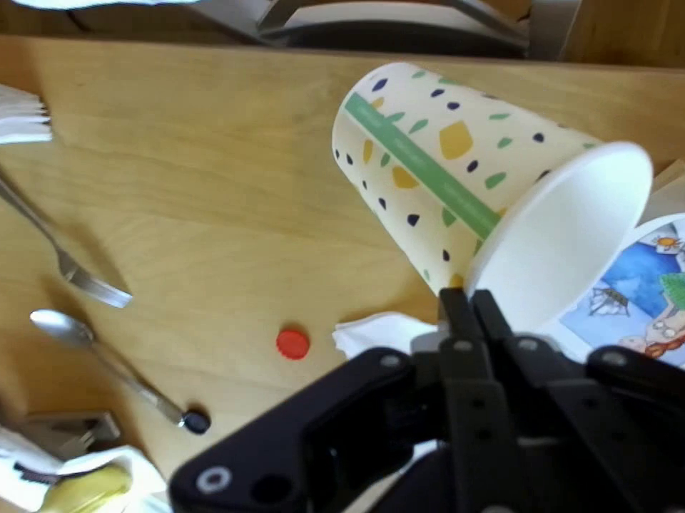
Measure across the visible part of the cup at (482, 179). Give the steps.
Physical span ≈ 6.8 cm
Opposite edges: (445, 286), (510, 104)
Span in the image = √((510 − 445)² + (286 − 104)²) = 193 px
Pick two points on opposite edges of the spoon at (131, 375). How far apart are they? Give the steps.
Physical span ≈ 21.5 cm
Opposite edges: (38, 310), (207, 428)
Span in the image = √((207 − 38)² + (428 − 310)²) = 206 px
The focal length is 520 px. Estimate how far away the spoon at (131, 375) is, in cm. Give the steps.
Distance = focal length × physical span / span in the image = 520 × 21.5 / 206 = 54.3 cm
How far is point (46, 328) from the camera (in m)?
0.552
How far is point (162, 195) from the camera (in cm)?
46.0
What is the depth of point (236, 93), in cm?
40.0
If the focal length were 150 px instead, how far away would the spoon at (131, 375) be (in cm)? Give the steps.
Distance = focal length × physical span / span in the image = 150 × 21.5 / 206 = 15.7 cm
